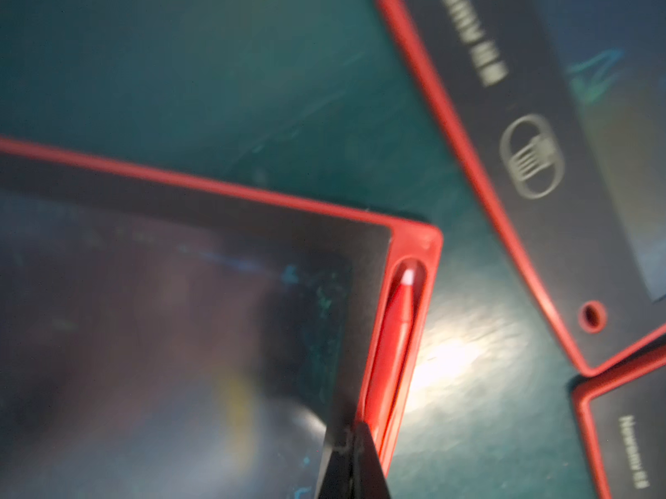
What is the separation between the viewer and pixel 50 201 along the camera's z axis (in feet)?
0.264

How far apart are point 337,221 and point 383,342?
1.49 inches

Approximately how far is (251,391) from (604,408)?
4.84 inches

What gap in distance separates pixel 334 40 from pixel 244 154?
34mm

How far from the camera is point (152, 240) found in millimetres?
82

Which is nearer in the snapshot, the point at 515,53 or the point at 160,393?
the point at 515,53

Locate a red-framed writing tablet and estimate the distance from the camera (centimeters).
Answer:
[154,329], 8.7 centimeters

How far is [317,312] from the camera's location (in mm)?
83

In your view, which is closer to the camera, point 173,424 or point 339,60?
point 339,60

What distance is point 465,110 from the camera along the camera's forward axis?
0.072 m

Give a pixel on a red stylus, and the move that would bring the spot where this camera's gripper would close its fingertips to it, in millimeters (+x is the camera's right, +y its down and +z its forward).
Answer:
(395, 336), offset (12, -32, -8)

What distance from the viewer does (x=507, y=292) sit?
0.273 feet

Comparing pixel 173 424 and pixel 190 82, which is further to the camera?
pixel 173 424

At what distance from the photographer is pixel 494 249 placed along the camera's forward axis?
0.263 feet

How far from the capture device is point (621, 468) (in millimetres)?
93

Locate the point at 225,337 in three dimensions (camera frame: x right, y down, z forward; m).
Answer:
(-0.032, 0.025, 0.086)

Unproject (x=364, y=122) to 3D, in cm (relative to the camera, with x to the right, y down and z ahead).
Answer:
(0.8, -3.1, 7.5)

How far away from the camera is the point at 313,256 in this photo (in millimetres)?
80

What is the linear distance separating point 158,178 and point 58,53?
0.107ft
